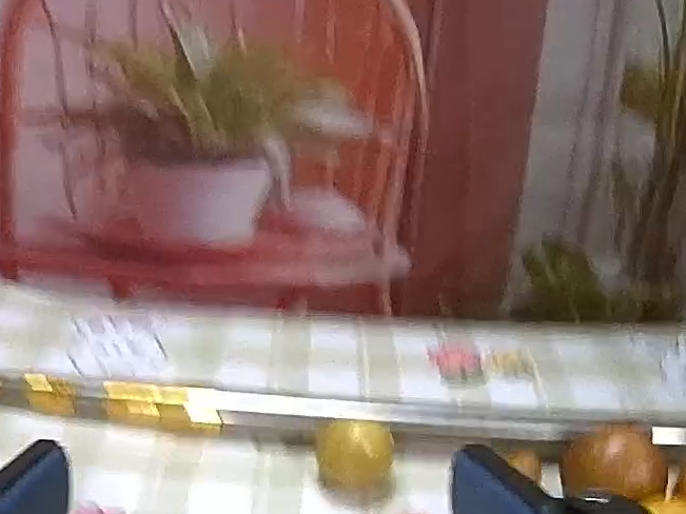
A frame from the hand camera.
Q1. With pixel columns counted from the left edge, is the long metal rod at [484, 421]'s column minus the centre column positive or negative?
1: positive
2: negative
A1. 1

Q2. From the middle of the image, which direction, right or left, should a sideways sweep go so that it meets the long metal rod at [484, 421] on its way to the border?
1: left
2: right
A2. 2

